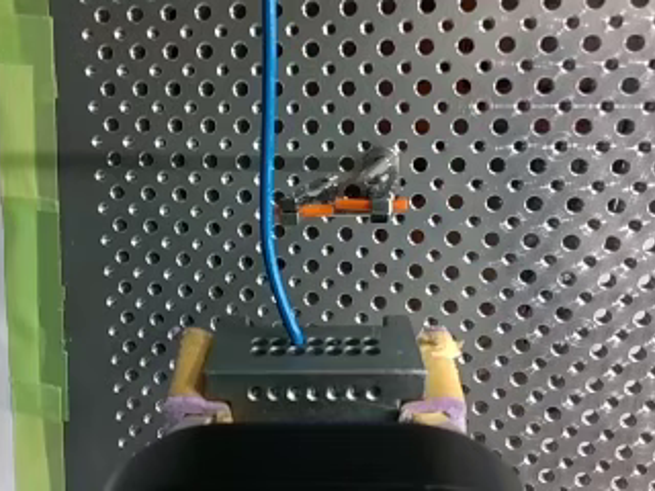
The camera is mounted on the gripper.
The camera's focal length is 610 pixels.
Quick check: how far is the orange clip @ (338, 207) from the table @ (539, 123) in centimetres? Answer in JSON.
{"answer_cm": 17.1}
How far off is the orange clip @ (338, 207) from whoever took this picture in centimetres? Answer in JSON.
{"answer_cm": 18.6}
Judging by depth only, is pixel (119, 320) nearer to the viewer than pixel (617, 27)? Answer in JSON.
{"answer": false}
So how far away from us is the table @ (539, 123) in this picture in centimetres? Answer in JSON.
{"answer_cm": 31.3}
Would you say pixel (389, 242) sits under 50 cm away from the camera? Answer in JSON.
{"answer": true}
